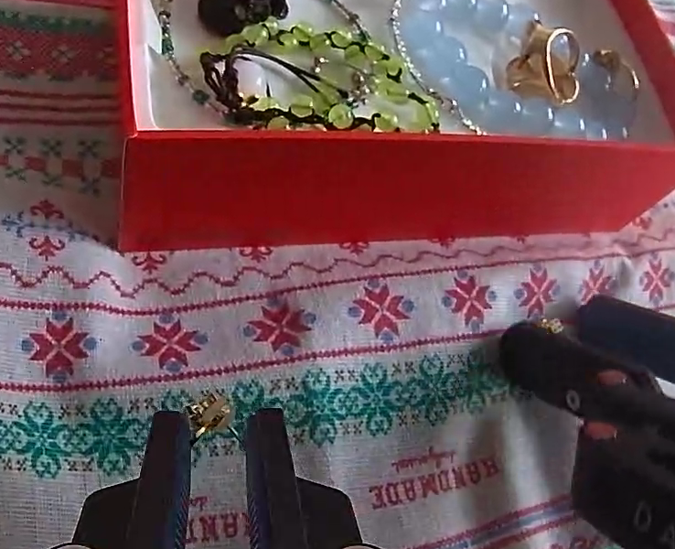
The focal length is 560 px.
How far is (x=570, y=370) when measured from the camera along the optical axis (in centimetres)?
16.9

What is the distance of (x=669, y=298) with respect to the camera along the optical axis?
0.222 metres

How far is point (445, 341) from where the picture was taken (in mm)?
187

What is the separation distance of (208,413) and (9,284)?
5.9 cm

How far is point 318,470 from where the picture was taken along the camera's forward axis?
0.164 meters

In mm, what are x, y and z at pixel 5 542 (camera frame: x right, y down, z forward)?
(-72, 61, 129)

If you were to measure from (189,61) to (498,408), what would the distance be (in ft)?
0.414

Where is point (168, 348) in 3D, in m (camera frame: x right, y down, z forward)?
(-0.042, 0.019, 0.166)

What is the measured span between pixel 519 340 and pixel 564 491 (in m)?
0.048

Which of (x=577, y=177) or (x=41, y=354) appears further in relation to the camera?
(x=577, y=177)

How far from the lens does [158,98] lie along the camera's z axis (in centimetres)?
15.1

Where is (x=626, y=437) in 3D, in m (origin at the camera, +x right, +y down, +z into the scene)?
(0.065, 0.036, 0.136)

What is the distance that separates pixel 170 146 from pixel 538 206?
0.114 m

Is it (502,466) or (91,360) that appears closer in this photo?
(91,360)

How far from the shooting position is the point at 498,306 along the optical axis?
19.7 centimetres

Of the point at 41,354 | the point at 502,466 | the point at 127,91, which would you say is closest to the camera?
the point at 127,91

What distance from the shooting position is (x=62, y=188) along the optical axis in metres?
0.173

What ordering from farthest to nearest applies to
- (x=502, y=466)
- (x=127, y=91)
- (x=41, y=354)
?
(x=502, y=466), (x=41, y=354), (x=127, y=91)

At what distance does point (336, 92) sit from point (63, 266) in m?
0.083

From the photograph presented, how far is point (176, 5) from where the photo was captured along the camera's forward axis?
16.6cm

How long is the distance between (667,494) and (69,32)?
206 mm

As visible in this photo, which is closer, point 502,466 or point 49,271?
point 49,271

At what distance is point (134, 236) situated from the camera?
0.167m
